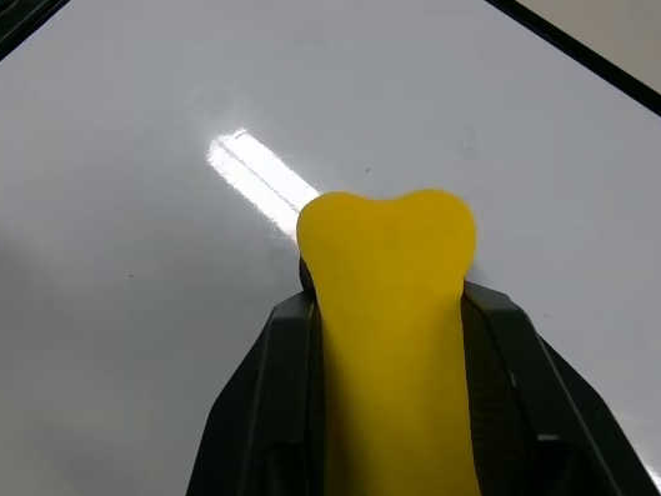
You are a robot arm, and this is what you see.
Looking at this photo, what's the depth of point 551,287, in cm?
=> Its depth is about 11.4 cm.
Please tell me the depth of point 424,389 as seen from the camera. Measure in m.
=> Close to 0.085 m.
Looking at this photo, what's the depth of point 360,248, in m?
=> Around 0.094 m.
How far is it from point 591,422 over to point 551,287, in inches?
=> roughly 2.2 in
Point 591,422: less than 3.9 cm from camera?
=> no
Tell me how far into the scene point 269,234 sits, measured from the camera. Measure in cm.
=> Roughly 12.4 cm from the viewpoint.
